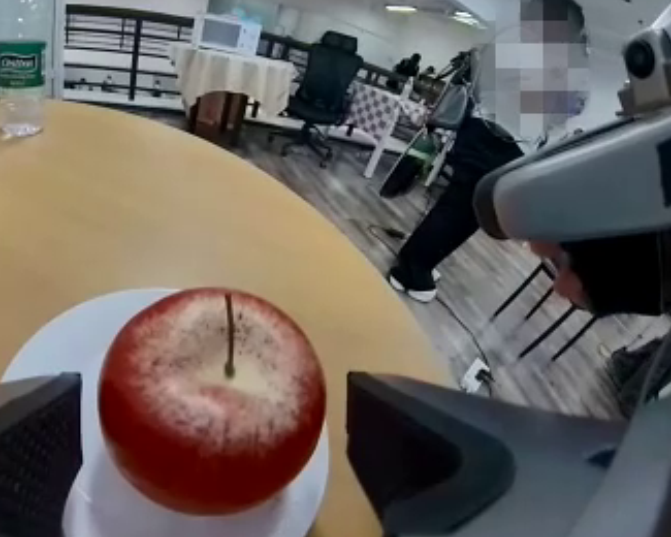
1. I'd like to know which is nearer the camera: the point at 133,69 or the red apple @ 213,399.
The red apple @ 213,399.
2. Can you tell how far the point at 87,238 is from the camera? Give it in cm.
17.9 centimeters.
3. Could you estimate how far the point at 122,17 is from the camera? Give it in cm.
189.6 centimeters.
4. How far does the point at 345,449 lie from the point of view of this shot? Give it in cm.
15.9 centimeters.
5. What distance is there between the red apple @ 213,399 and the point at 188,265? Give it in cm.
15.1 centimeters.
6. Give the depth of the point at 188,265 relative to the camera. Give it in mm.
207 millimeters.
